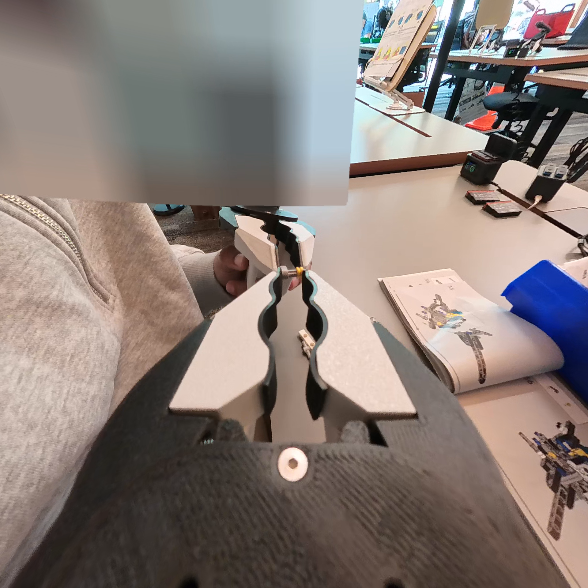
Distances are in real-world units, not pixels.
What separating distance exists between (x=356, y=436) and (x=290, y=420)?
230 millimetres

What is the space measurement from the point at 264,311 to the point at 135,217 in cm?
21.6

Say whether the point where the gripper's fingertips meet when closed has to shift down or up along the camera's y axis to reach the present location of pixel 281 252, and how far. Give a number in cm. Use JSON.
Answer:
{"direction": "up", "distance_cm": 2.3}

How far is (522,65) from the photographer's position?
1621 millimetres

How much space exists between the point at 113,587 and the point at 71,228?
0.748ft

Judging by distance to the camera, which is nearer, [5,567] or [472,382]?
[5,567]

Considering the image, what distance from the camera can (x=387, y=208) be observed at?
55.9 centimetres

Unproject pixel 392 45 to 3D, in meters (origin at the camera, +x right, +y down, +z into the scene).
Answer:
(0.383, -0.969, 0.962)

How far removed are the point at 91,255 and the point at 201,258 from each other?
0.115m

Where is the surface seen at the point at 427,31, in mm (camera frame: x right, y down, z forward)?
(439, -866, 814)

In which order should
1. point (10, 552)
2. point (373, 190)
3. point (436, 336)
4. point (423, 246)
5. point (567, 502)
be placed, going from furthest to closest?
point (373, 190), point (423, 246), point (436, 336), point (567, 502), point (10, 552)

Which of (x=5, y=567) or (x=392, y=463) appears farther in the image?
(x=5, y=567)

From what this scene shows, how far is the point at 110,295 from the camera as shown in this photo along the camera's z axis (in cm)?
21.9

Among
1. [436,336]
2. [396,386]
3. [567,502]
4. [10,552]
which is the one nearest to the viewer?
[396,386]

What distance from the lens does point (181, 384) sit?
2.75 inches

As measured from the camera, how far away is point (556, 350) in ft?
0.874

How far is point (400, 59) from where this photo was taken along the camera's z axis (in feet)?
2.932

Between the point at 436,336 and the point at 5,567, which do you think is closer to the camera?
the point at 5,567

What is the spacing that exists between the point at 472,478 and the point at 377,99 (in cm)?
163.1

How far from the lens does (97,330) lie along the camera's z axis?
0.180 m

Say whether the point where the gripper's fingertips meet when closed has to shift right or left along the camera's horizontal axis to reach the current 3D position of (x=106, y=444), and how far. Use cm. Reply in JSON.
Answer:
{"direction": "left", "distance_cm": 4.3}

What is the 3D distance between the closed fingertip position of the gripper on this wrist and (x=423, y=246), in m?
0.393

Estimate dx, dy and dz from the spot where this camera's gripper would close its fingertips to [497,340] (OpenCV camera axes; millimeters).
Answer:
(233, 67, 129)

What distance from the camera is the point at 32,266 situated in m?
0.151

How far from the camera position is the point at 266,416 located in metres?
0.270

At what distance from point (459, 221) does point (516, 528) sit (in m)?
0.586

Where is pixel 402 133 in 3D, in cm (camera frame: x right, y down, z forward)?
(36.9, -54.7, 84.0)
